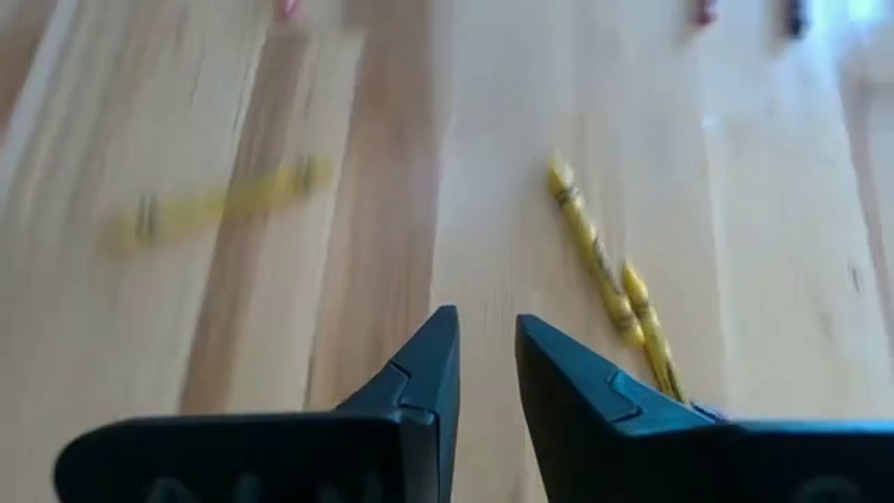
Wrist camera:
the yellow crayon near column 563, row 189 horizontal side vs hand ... right
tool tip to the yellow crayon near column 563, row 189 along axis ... 111 mm
